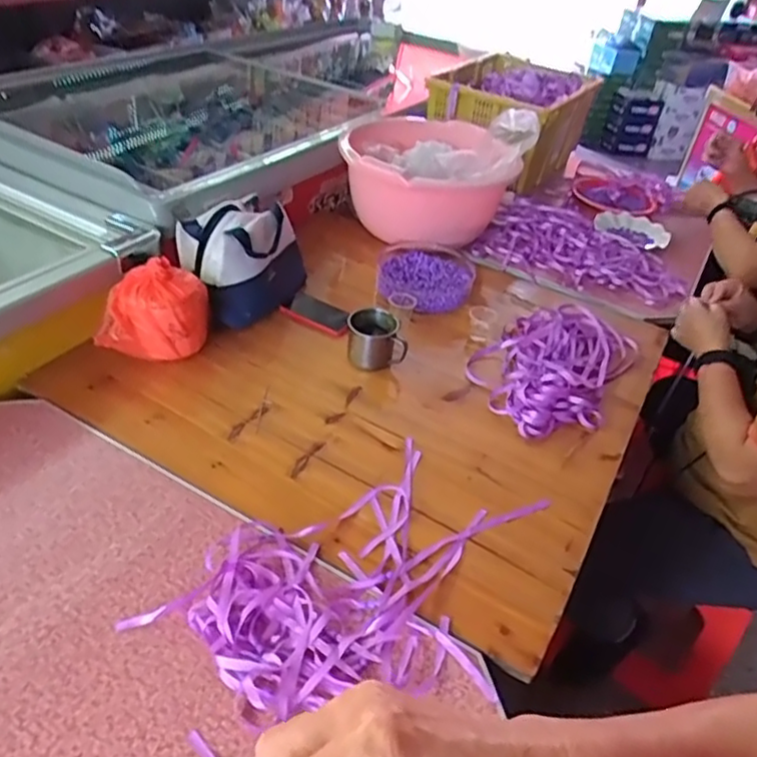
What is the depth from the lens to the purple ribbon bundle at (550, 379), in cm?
112.6
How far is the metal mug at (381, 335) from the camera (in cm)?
110.1
